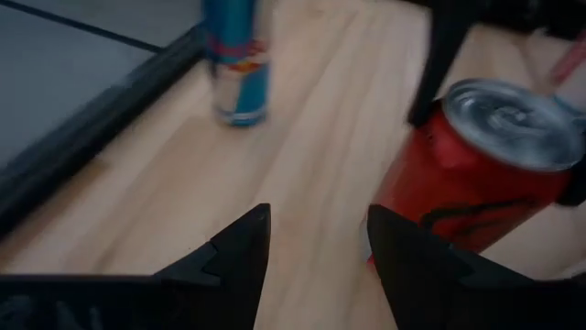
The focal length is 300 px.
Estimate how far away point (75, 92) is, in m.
1.55
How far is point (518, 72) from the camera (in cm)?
41.8
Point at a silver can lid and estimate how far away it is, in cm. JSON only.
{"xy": [511, 123], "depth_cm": 12.0}
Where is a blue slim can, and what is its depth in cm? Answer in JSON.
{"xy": [236, 18], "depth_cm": 19.9}
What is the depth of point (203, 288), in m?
0.05
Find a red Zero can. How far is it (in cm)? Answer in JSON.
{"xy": [479, 172], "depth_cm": 11.4}
